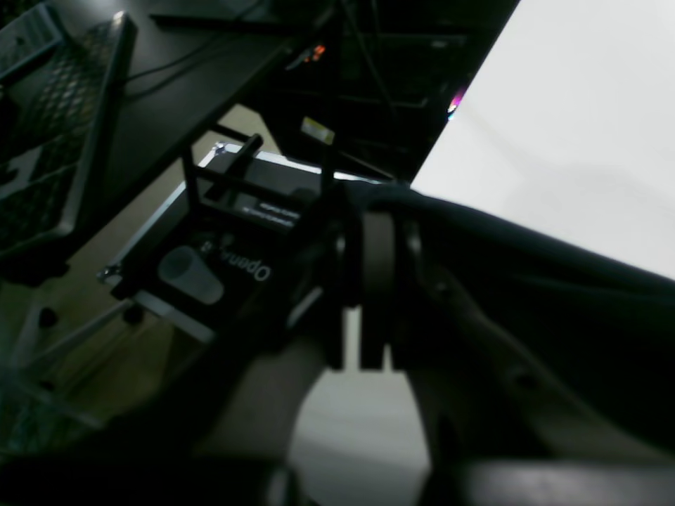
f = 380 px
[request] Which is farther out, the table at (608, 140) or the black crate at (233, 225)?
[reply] the black crate
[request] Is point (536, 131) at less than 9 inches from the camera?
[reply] no
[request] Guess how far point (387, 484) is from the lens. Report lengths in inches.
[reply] 8.8 inches
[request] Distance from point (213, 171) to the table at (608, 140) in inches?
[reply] 37.0 inches
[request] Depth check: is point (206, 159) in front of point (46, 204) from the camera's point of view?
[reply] no
